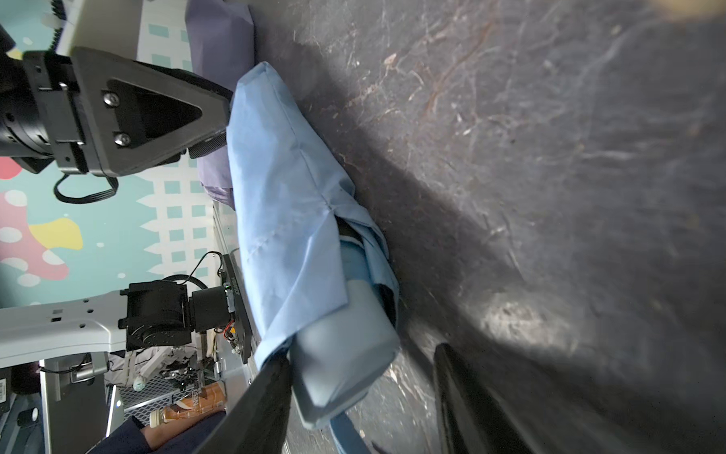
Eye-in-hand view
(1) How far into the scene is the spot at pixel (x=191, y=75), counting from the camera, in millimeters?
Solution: 162 mm
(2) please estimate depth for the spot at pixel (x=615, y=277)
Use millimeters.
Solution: 61 mm
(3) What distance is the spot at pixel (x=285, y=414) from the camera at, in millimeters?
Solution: 93 mm
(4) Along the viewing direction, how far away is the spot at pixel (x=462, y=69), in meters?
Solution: 0.082 m
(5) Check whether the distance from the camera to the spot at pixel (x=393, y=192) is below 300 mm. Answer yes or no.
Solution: yes
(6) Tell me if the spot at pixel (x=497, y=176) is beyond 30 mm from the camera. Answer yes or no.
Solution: yes
